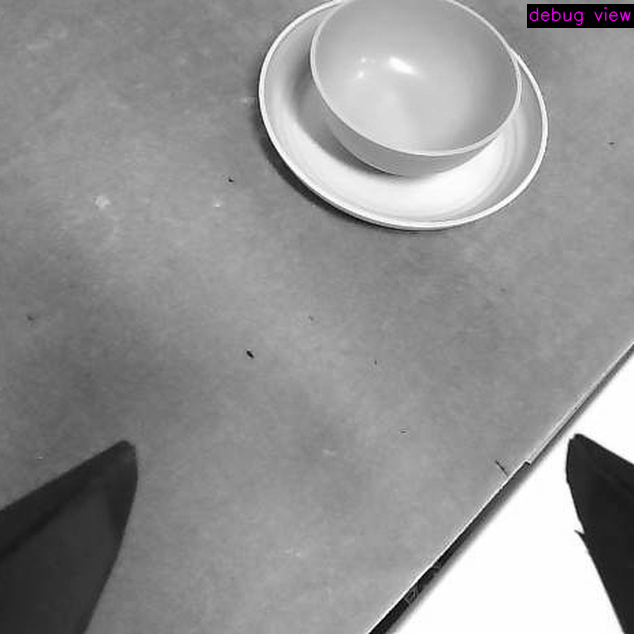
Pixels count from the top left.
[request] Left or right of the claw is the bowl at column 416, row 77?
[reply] right
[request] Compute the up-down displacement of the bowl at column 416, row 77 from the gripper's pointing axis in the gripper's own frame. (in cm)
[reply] up 6.8
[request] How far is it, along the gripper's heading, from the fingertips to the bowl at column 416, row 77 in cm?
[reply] 37.6
